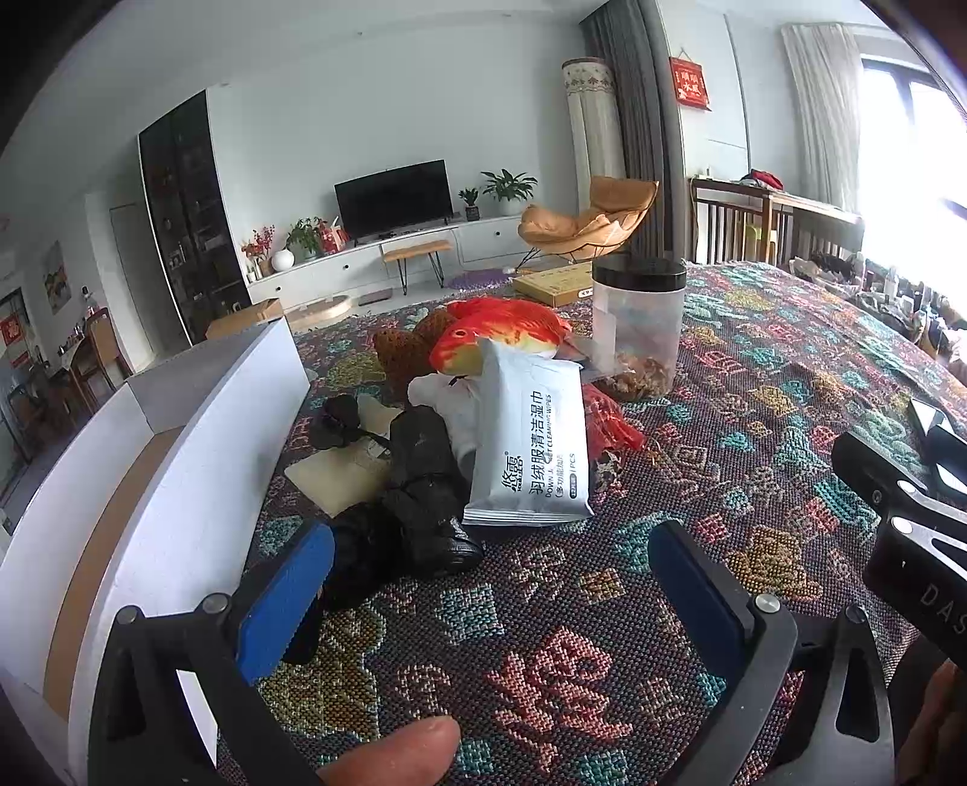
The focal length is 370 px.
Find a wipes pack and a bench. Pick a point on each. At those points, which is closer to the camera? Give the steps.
Wipes pack: pixel (532, 447), depth ≈ 21.1 cm
Bench: pixel (419, 251), depth ≈ 237.2 cm
Comparison: 21.1 < 237.2
Closer: wipes pack
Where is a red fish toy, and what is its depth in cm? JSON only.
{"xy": [501, 329], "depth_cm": 27.2}
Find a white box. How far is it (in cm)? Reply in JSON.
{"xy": [200, 436], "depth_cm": 20.1}
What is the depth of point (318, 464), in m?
0.257
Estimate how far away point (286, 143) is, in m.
1.997
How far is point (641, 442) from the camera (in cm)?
24.2
